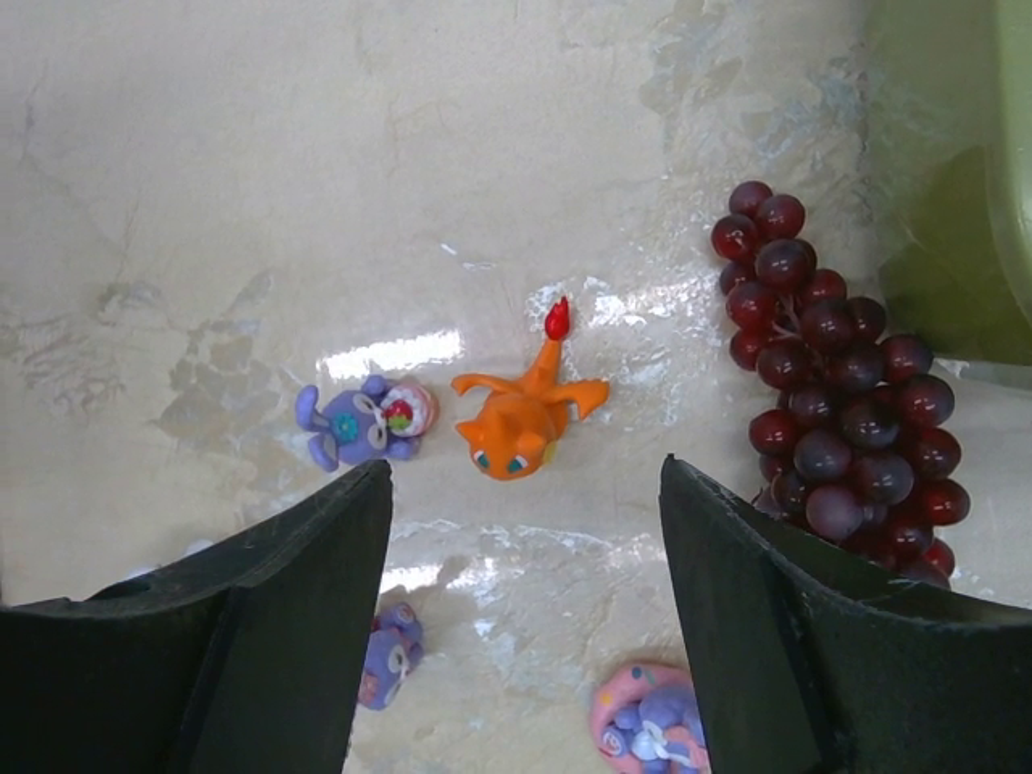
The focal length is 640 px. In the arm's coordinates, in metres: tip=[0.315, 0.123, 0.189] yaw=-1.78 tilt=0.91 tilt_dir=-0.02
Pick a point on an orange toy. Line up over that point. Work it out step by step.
Orange toy: pixel (513, 434)
Spot straight below the gripper: (609, 436)
Offset right in the picture ~ -0.033 m
Offset up in the picture ~ 0.003 m
Picture right, in the arm's axes = (cos(yaw), sin(yaw)) = (cos(-1.78), sin(-1.78)) = (-0.208, -0.978)
Picture up, in the arm's axes = (-sin(yaw), cos(yaw)) = (0.978, -0.208)
Move = offset right * picture right + offset up * picture up = -0.033 * (-0.208, -0.978) + 0.003 * (0.978, -0.208) = (0.010, 0.032) m
Target = tip + move = (0.315, 0.123) + (0.010, 0.032) = (0.325, 0.155) m
Distance to move = sqrt(0.010**2 + 0.032**2) = 0.034 m
Lined up already (within 0.02 m)? 0.034 >= 0.02, so no
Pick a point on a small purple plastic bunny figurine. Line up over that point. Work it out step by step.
Small purple plastic bunny figurine: pixel (392, 653)
Spot straight below the gripper: (609, 436)
Offset right in the picture ~ -0.101 m
Offset up in the picture ~ -0.105 m
Picture right, in the arm's axes = (cos(yaw), sin(yaw)) = (cos(-1.78), sin(-1.78)) = (-0.208, -0.978)
Picture up, in the arm's axes = (-sin(yaw), cos(yaw)) = (0.978, -0.208)
Move = offset right * picture right + offset up * picture up = -0.101 * (-0.208, -0.978) + (-0.105) * (0.978, -0.208) = (-0.082, 0.121) m
Target = tip + move = (0.315, 0.123) + (-0.082, 0.121) = (0.233, 0.244) m
Distance to move = sqrt((-0.082)**2 + 0.121**2) = 0.146 m
Lined up already (within 0.02 m)? 0.146 >= 0.02, so no
